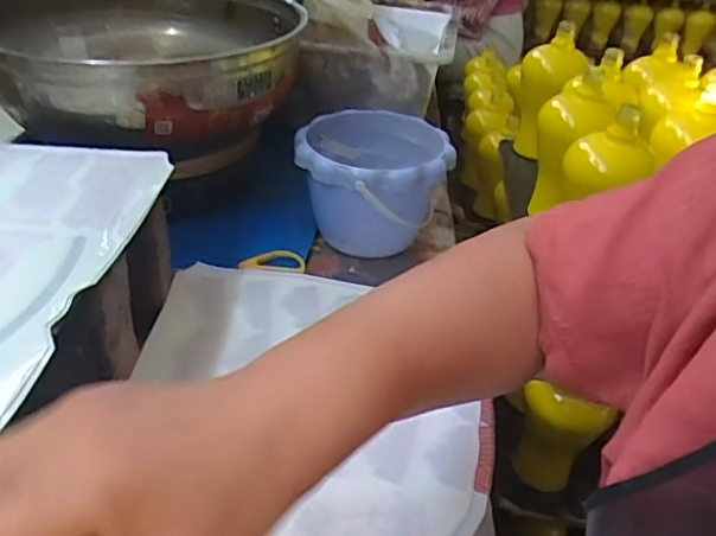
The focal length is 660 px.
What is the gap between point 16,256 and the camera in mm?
428

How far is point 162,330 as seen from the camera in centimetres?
56.2

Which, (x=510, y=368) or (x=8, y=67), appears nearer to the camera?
(x=510, y=368)

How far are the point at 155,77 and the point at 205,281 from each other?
0.185 metres

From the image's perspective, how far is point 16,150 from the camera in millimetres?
552

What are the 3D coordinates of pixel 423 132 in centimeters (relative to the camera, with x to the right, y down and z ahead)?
(7.0, -14.4, 70.2)

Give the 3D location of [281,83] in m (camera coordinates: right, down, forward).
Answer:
(-0.076, -0.183, 0.658)

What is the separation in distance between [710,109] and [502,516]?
0.563 m

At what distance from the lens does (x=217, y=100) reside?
600mm

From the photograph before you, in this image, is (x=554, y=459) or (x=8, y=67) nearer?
(x=8, y=67)

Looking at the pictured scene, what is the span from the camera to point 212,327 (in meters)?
0.581

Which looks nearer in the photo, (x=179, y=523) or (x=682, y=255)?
(x=179, y=523)

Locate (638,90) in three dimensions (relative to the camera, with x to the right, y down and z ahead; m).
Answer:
(0.410, -0.259, 0.966)

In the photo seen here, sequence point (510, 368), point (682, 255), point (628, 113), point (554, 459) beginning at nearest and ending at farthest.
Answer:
point (682, 255)
point (510, 368)
point (628, 113)
point (554, 459)

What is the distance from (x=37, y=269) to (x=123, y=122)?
0.657ft

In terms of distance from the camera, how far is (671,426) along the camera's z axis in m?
0.271

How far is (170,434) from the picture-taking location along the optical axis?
21.6 centimetres

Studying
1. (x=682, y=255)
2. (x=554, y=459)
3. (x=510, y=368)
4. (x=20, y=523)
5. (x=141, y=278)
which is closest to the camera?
(x=20, y=523)

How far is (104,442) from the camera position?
206 mm

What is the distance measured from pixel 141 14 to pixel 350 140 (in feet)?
1.185

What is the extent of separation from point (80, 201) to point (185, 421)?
1.027 ft

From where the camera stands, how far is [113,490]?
200 millimetres

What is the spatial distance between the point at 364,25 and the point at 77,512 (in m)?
0.742
